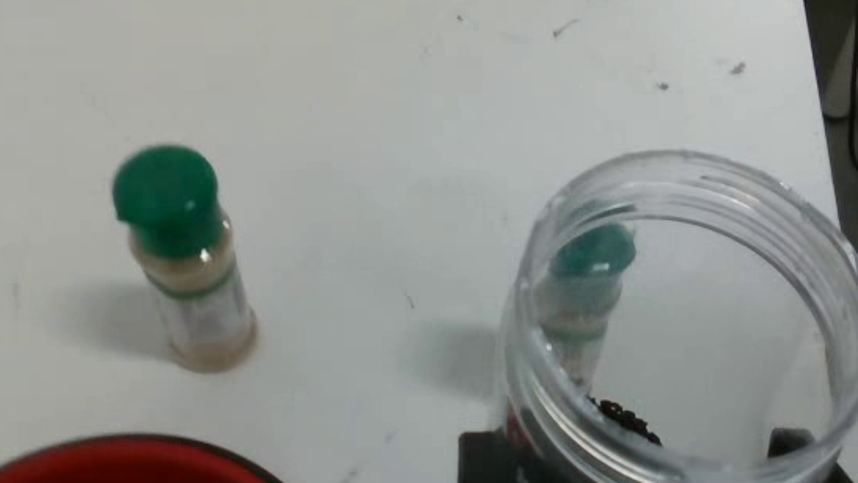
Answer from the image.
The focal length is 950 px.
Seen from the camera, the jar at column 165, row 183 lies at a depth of 336 millimetres.
